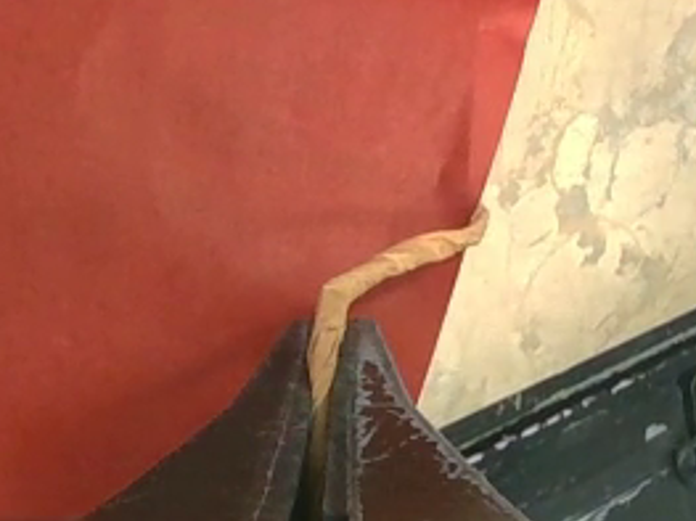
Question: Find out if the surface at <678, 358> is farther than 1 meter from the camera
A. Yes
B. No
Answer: B

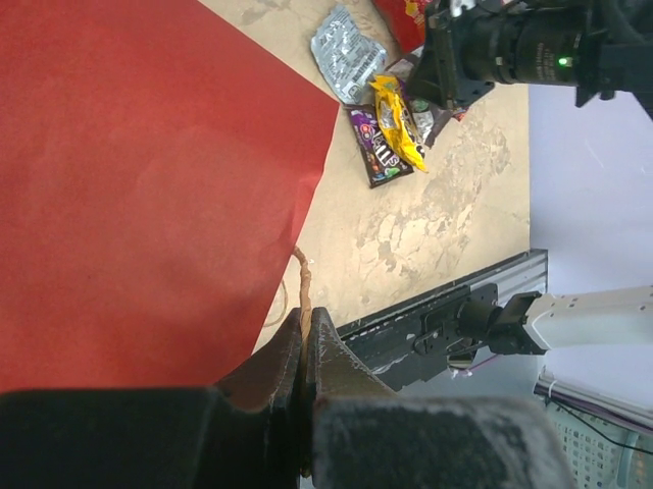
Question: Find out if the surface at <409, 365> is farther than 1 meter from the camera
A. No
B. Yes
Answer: A

